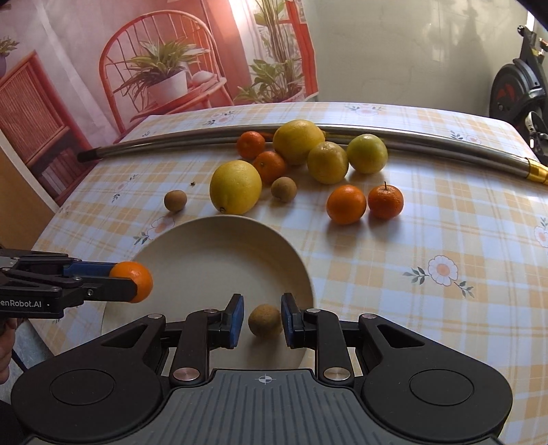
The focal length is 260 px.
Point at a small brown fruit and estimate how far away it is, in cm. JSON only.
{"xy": [284, 187], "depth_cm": 26.5}
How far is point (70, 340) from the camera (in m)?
0.23
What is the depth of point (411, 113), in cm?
34.8
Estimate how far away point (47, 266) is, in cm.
16.7
